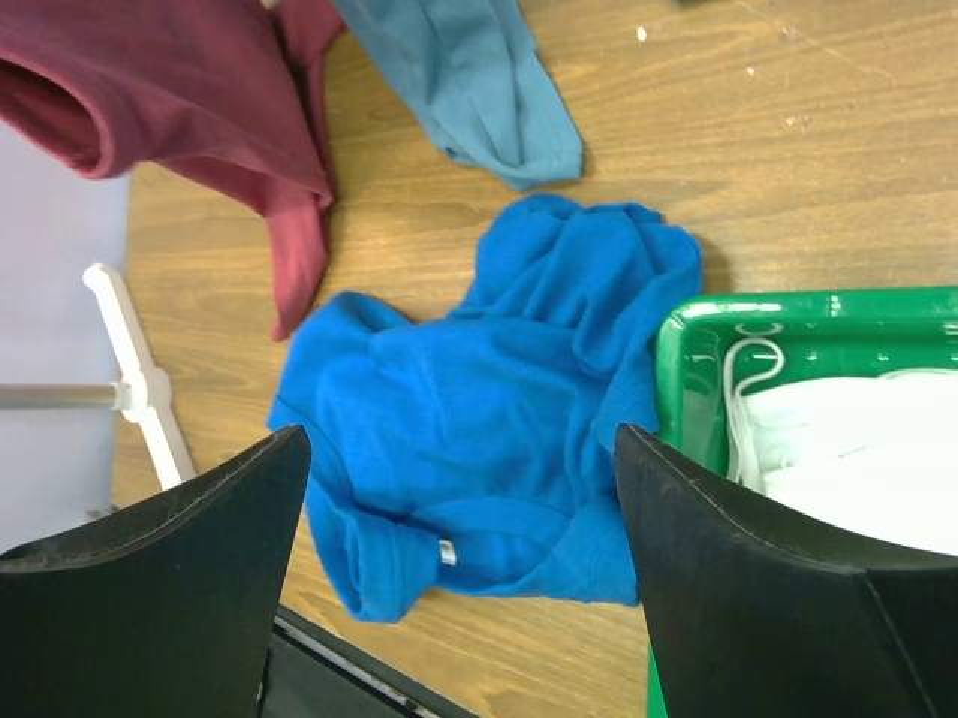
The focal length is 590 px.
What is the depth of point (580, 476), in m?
0.289
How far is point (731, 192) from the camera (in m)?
0.283
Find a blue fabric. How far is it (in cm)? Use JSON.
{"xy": [460, 430], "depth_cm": 32.6}
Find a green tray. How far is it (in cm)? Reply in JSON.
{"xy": [909, 320], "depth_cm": 19.0}
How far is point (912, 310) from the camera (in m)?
0.189
